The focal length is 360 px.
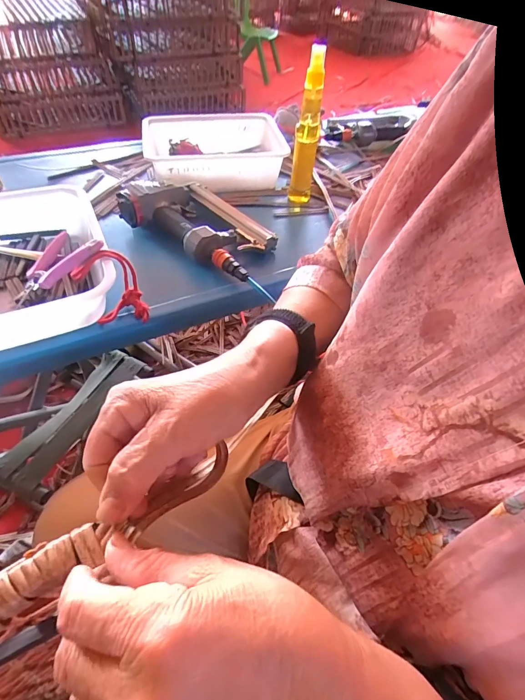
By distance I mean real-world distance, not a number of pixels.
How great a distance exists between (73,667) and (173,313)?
0.401 meters

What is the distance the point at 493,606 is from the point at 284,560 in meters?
0.221

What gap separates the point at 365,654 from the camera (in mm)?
167

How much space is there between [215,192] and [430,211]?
1.967 ft

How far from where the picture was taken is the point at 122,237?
616 millimetres

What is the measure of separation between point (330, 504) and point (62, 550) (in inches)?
6.75

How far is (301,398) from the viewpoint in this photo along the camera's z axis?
298 mm

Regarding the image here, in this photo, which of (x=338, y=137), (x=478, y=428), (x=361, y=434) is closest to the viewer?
(x=478, y=428)

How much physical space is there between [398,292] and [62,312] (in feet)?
1.234

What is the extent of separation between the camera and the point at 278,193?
29.83 inches

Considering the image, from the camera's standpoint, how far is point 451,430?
0.183 metres

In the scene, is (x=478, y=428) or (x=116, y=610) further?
(x=478, y=428)

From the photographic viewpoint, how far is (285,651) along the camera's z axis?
150mm

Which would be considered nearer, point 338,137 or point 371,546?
point 371,546

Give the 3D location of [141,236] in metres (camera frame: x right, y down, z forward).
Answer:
(-0.206, -0.194, 0.621)

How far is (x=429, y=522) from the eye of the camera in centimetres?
21.8

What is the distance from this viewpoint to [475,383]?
176mm

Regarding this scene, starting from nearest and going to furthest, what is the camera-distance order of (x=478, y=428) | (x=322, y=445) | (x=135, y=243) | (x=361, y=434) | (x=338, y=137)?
1. (x=478, y=428)
2. (x=361, y=434)
3. (x=322, y=445)
4. (x=135, y=243)
5. (x=338, y=137)

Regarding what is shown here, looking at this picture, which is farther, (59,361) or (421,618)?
(59,361)

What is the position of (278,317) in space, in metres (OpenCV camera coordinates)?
(0.013, -0.026, 0.292)

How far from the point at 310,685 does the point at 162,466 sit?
119 mm

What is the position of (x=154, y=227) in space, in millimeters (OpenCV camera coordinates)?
(-179, -204, 606)

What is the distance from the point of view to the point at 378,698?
0.521 feet
